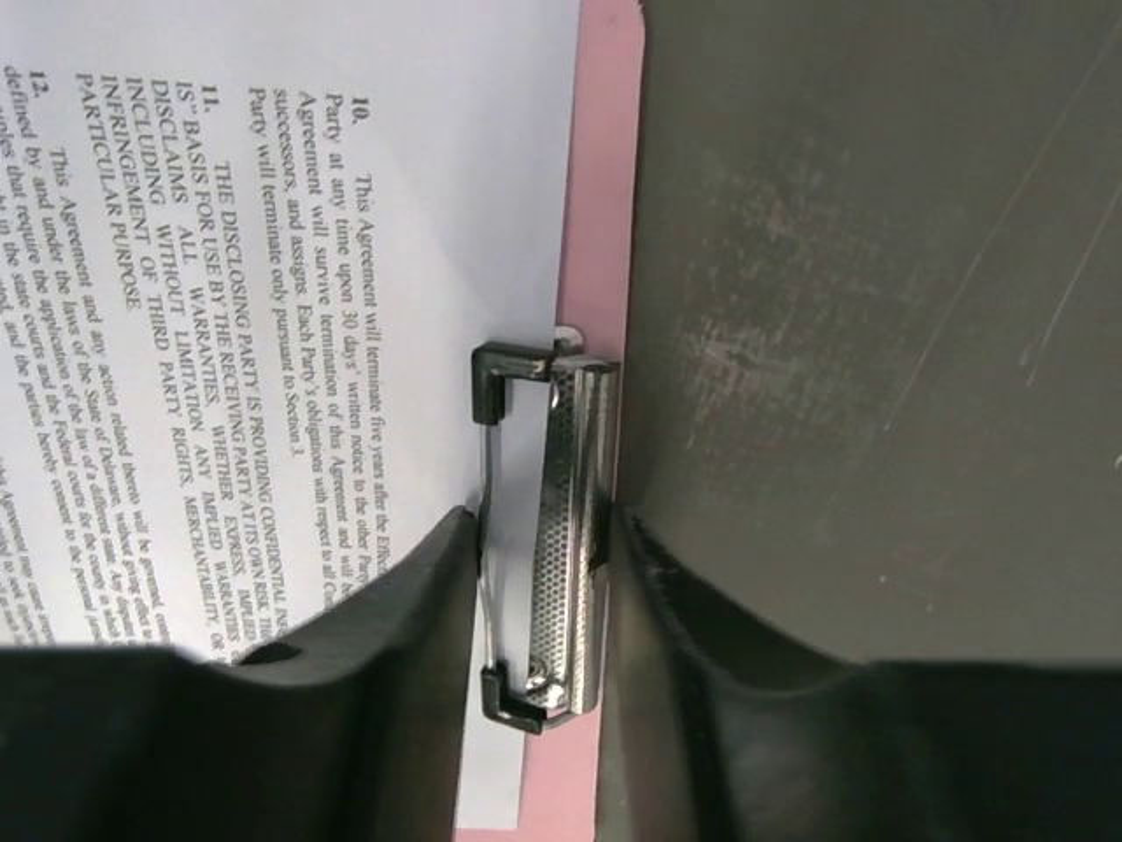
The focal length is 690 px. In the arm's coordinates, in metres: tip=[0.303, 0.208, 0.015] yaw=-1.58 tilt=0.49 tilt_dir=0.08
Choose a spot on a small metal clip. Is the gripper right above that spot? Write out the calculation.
Small metal clip: at (570, 583)
Going straight down, the gripper lands at: (543, 520)
Offset right in the picture ≈ 0.006 m
Offset up in the picture ≈ -0.012 m
Picture right, in the arm's axes = (cos(yaw), sin(yaw)) = (cos(-1.58), sin(-1.58)) = (-0.009, -1.000)
Picture up, in the arm's axes = (-sin(yaw), cos(yaw)) = (1.000, -0.009)
Move = offset right × picture right + offset up × picture up = 0.006 × (-0.009, -1.000) + (-0.012) × (1.000, -0.009) = (-0.012, -0.006) m
New position = tip + move = (0.303, 0.208) + (-0.012, -0.006) = (0.291, 0.202) m
Length of the move = √((-0.012)² + (-0.006)²) = 0.013 m
Lined up (within 0.02 m)? 0.013 < 0.02, so yes
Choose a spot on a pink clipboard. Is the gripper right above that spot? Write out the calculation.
Pink clipboard: at (558, 776)
Going straight down, the gripper lands at: (543, 520)
Offset right in the picture ≈ 0.004 m
Offset up in the picture ≈ -0.081 m
Picture right, in the arm's axes = (cos(yaw), sin(yaw)) = (cos(-1.58), sin(-1.58)) = (-0.009, -1.000)
Picture up, in the arm's axes = (-sin(yaw), cos(yaw)) = (1.000, -0.009)
Move = offset right × picture right + offset up × picture up = 0.004 × (-0.009, -1.000) + (-0.081) × (1.000, -0.009) = (-0.081, -0.003) m
New position = tip + move = (0.303, 0.208) + (-0.081, -0.003) = (0.222, 0.205) m
Length of the move = √((-0.081)² + (-0.003)²) = 0.081 m
Lined up (within 0.02 m)? 0.081 ≥ 0.02, so no
